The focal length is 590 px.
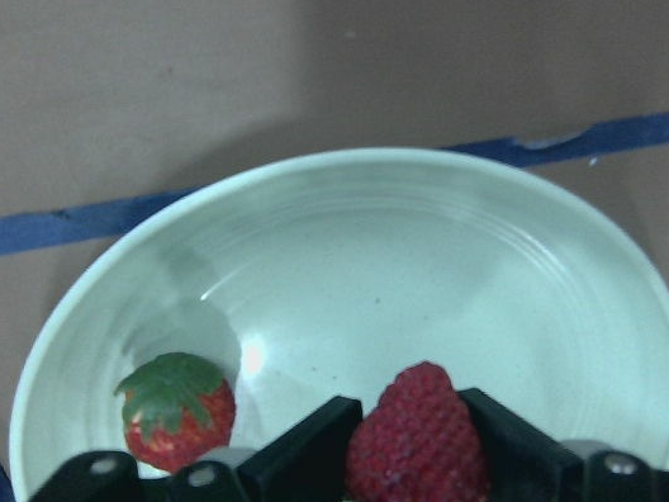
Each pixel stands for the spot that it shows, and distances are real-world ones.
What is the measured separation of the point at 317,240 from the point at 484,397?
2.31 inches

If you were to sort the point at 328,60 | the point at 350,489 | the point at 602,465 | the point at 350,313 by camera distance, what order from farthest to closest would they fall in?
the point at 350,313, the point at 328,60, the point at 350,489, the point at 602,465

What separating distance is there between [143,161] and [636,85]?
0.437 ft

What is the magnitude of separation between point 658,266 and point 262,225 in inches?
4.98

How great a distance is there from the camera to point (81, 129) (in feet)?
0.49

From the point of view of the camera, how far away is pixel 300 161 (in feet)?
0.44

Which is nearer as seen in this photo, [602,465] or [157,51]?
[602,465]

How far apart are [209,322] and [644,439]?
14.3cm

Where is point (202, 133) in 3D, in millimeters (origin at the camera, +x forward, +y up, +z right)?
(152, 30, -33)

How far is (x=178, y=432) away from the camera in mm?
152

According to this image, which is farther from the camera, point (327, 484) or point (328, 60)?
point (328, 60)

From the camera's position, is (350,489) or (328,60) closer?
(350,489)

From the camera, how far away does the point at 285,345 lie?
0.17 meters

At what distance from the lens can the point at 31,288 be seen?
6.49 inches

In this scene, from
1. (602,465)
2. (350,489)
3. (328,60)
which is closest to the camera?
(602,465)

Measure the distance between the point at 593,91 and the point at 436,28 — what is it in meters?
0.05

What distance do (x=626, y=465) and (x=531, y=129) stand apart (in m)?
0.09

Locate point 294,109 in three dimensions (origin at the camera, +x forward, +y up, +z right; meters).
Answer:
(0.152, 0.036, -0.010)

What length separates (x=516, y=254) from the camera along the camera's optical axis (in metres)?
0.16

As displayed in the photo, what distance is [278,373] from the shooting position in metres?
0.18

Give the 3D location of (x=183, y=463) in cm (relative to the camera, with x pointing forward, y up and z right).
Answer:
(15.5, -5.5, -3.9)

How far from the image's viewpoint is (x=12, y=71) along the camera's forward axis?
142mm

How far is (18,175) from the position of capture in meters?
0.15
